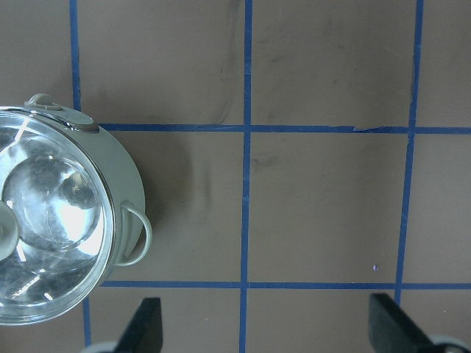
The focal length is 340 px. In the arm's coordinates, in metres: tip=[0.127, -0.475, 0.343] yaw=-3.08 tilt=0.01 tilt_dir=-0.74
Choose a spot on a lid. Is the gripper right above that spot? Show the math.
Lid: at (56, 220)
Where the gripper would land: (248, 195)
Error right in the image ≈ -0.260 m
Error up in the image ≈ -0.023 m
Image right, in the arm's axes = (cos(yaw), sin(yaw)) = (cos(-3.08), sin(-3.08)) = (-0.998, -0.062)
Image up, in the arm's axes = (-sin(yaw), cos(yaw)) = (0.062, -0.998)
Move = error right × image right + error up × image up = -0.260 × (-0.998, -0.062) + (-0.023) × (0.062, -0.998) = (0.258, 0.039) m
Goal = tip + move = (0.127, -0.475) + (0.258, 0.039) = (0.385, -0.436) m
Length of the move = √(0.258² + 0.039²) = 0.261 m
Lined up (within 0.02 m)? 0.261 ≥ 0.02, so no
